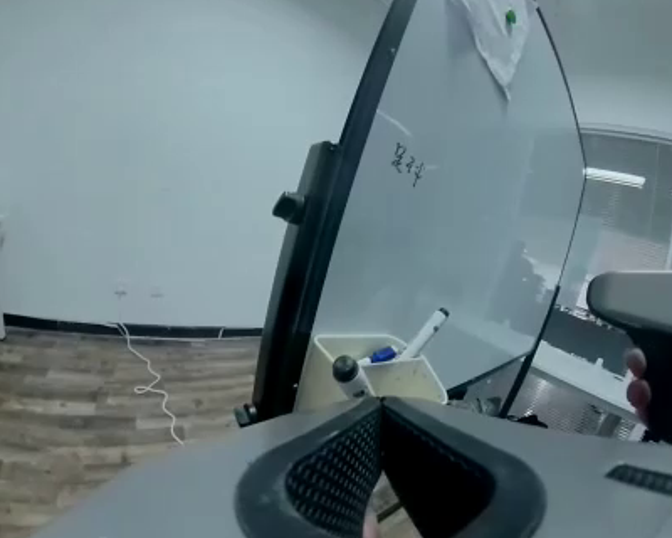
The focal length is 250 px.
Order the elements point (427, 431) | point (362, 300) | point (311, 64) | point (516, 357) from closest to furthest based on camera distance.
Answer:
point (427, 431), point (362, 300), point (516, 357), point (311, 64)

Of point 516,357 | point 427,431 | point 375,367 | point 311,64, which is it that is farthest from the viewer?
point 311,64

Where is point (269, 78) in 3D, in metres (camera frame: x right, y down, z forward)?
(-0.528, -1.383, 1.619)

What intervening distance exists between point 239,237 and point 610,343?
2.68 meters

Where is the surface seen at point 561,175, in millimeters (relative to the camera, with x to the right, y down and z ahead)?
(666, -293, 554)

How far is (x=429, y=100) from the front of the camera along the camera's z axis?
9.03 inches

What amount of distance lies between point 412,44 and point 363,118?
0.11 m

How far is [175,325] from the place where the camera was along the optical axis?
1.79 metres

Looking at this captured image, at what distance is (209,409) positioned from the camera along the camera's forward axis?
4.180ft

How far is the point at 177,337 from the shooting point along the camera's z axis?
1.81m

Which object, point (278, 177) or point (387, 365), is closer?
point (387, 365)

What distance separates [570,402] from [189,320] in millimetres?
2593

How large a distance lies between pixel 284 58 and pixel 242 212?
1.22 m

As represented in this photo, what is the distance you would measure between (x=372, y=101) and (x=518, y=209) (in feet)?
1.31

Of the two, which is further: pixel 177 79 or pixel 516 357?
pixel 177 79

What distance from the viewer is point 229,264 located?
74.88 inches

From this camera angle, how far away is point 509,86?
300 millimetres

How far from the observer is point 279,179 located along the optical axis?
190.3 cm

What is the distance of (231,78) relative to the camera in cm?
148.9

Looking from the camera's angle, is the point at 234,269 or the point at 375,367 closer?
the point at 375,367

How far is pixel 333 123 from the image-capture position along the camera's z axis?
1966 mm

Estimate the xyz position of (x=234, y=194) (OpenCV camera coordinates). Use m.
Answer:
(-0.737, -0.533, 1.774)

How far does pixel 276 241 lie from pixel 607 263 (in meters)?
2.40
